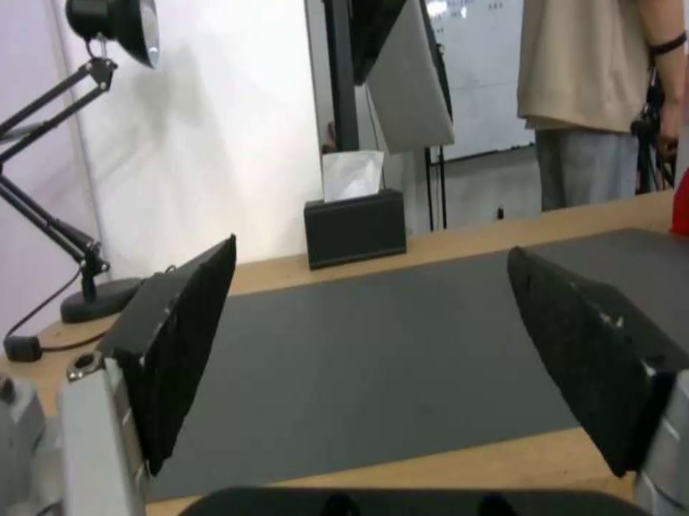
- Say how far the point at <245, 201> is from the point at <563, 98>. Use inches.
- around 39.8 inches
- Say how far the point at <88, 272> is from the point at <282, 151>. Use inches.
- around 17.1 inches
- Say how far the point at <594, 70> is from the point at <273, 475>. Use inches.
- around 49.6 inches
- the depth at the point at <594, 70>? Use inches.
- around 41.8 inches
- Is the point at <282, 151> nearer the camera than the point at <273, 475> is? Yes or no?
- no
